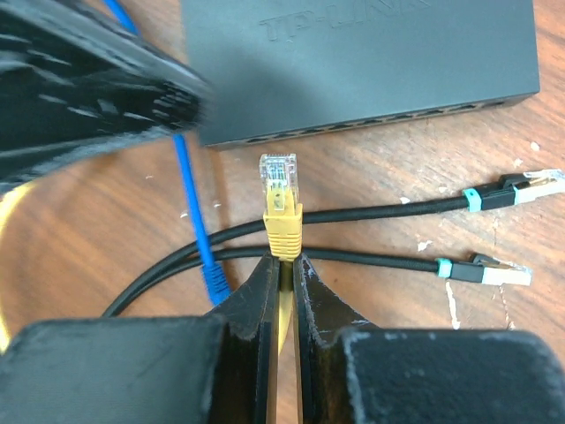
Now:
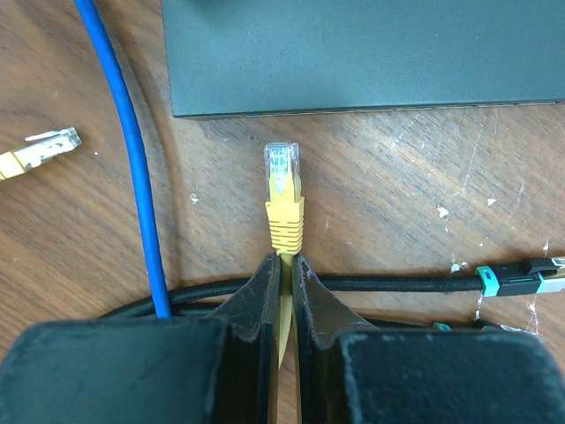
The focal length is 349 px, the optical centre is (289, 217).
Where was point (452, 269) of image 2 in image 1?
[419, 247]
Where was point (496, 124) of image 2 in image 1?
[435, 130]
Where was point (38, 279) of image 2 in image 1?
[105, 274]
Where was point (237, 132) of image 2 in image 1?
[245, 153]
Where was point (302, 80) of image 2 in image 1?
[281, 109]
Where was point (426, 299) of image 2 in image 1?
[402, 274]
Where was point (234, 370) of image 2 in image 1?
on the gripper
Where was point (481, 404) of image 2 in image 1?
on the gripper
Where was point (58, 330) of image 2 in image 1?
on the gripper
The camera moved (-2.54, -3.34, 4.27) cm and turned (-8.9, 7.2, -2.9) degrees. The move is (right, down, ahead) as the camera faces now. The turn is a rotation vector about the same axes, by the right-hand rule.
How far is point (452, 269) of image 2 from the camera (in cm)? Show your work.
In image 1: (419, 247)
Lens distortion: small
With the camera's turn undone = (419, 247) rotated by (8.9, -7.2, 2.9) degrees = (370, 198)
Shift in x = 370 − 452 = -82 px
Pixels from centre = 370 − 289 = 81 px
Depth = (focal length × move right − pixels from centre × move ahead) / shift = (349 × (-2.54) − 81 × 4.27) / (-82) = (-886.46 − 345.87) / (-82) = -1232.33 / (-82) = 15.0 cm
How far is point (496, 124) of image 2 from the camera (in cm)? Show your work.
In image 1: (435, 130)
Lens distortion: small
With the camera's turn undone = (435, 130) rotated by (8.9, -7.2, 2.9) degrees = (397, 82)
Shift in x = 397 − 496 = -99 px
Pixels from centre = 397 − 289 = 108 px
Depth = (focal length × move right − pixels from centre × move ahead) / shift = (349 × (-2.54) − 108 × 4.27) / (-99) = (-886.46 − 461.16) / (-99) = -1347.62 / (-99) = 13.6 cm
